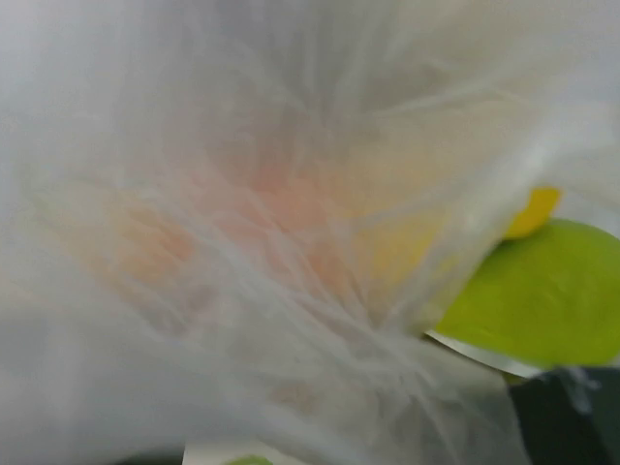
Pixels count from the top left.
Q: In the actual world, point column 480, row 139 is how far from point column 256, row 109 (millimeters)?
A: approx. 126 mm
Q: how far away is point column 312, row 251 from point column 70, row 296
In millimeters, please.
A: approx. 110 mm
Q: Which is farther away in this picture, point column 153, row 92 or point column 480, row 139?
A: point column 480, row 139
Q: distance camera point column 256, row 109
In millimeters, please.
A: approx. 203 mm
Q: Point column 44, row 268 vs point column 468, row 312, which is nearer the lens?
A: point column 44, row 268
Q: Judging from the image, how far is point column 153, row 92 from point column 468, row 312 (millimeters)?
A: approx. 180 mm
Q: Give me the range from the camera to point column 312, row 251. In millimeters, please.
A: approx. 203 mm
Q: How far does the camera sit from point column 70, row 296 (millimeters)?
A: approx. 174 mm
